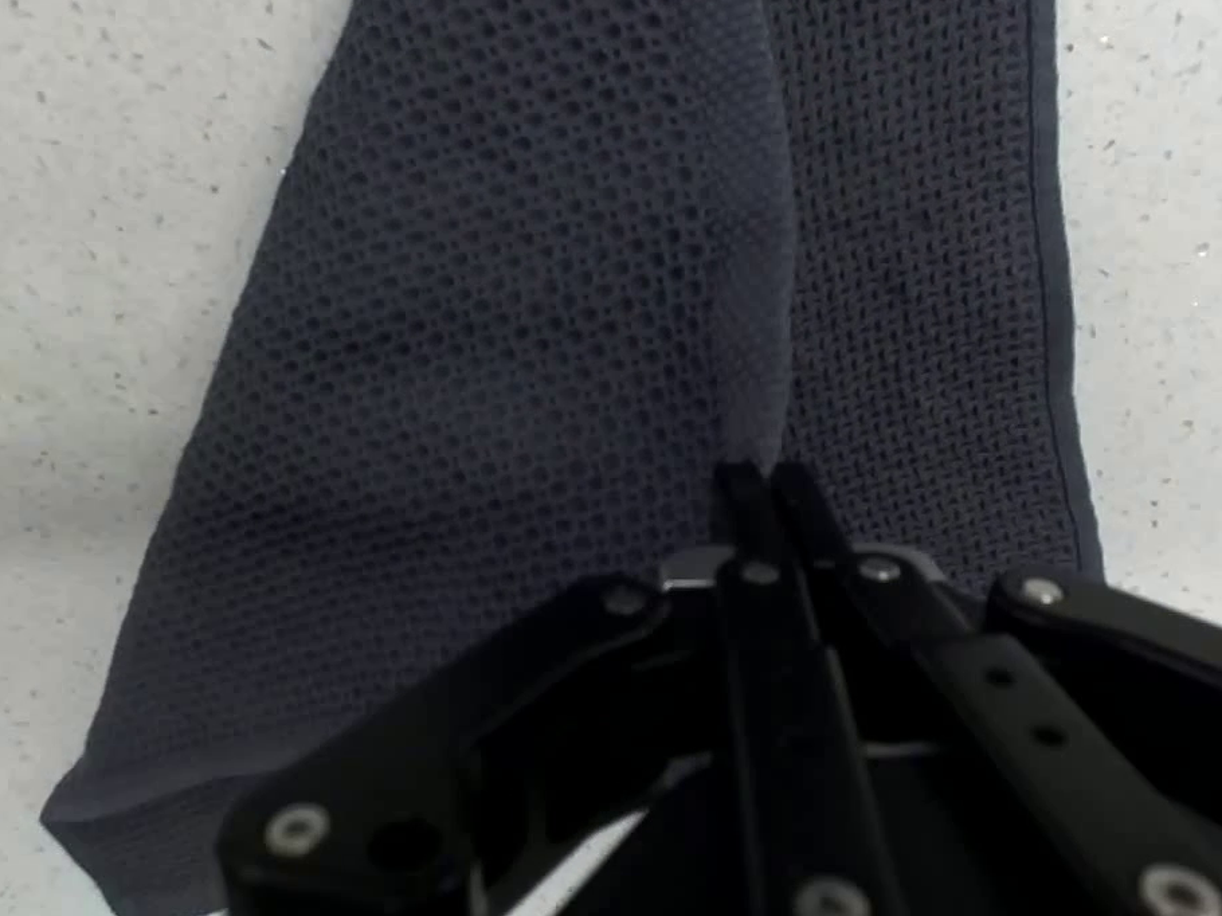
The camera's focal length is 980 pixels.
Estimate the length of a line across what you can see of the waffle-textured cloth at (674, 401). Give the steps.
Physical size ≈ 22.7 cm
Edge pixels: (190, 441), (1071, 370)
Size in the image = sqrt((1071 - 190)^2 + (441 - 370)^2) = 884 px
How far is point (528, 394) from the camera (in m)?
0.23
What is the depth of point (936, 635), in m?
0.11
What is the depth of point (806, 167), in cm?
24.3
